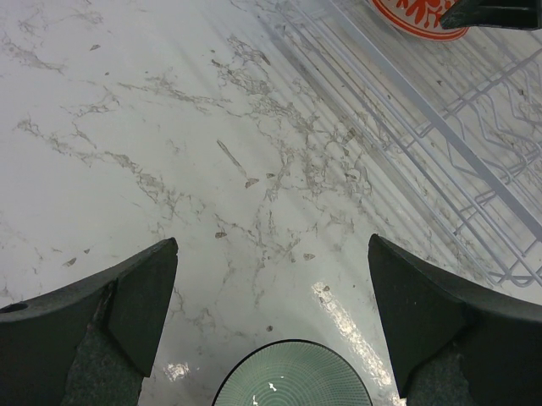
How far are the pincers' tips from the orange-patterned bowl at pixel column 417, row 17 (millimetres)? Return JSON.

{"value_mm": 397}

can u tell if the dish rack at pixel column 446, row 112 is left or right of gripper
Return JSON.

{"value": "right"}

how far left or right do the fingers have to go to be in line with the pale green bowl at pixel column 290, row 372
Answer in millimetres. Return JSON. Use signs: + is left.

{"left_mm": -14}

how far is the dish rack in front of gripper along the direction its pointing
Answer in millimetres. Return JSON.

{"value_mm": 273}

